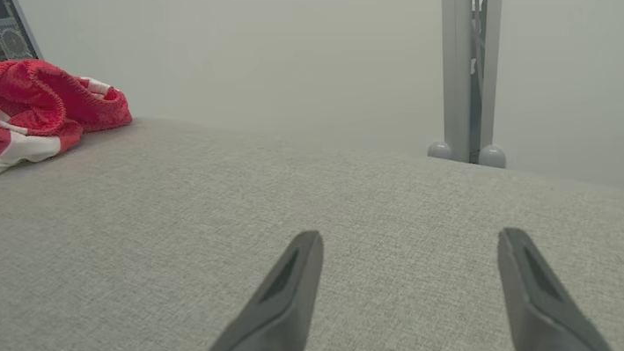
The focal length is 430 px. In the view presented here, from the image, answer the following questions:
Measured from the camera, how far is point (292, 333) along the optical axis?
0.274ft

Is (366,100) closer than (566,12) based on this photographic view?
No

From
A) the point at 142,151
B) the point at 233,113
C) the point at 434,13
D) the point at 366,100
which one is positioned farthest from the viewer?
the point at 233,113

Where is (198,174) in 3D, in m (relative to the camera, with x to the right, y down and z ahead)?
(-0.081, -0.001, 0.344)

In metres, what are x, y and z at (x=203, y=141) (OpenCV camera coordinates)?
(-0.094, -0.031, 0.420)

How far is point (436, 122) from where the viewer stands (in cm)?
60.2

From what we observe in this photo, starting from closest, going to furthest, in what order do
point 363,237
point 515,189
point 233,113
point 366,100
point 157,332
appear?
point 157,332 → point 363,237 → point 515,189 → point 366,100 → point 233,113

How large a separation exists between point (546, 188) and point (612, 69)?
27.3cm

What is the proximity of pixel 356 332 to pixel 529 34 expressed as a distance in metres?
0.444

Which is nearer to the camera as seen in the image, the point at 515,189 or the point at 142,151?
the point at 515,189

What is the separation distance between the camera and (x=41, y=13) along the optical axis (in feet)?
2.987

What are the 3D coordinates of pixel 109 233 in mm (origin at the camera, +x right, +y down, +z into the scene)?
(-115, 34, 282)

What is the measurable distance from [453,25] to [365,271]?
0.418 m

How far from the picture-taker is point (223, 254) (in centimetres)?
24.3

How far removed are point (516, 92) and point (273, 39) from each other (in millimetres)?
367

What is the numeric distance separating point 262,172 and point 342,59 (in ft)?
1.151

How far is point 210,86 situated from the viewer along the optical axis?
801 millimetres

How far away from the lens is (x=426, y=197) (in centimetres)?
27.2

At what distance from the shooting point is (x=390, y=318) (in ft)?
0.600

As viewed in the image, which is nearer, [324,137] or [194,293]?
[194,293]

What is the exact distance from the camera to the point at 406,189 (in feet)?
0.933

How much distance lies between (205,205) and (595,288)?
230 millimetres

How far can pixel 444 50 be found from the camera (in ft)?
1.783
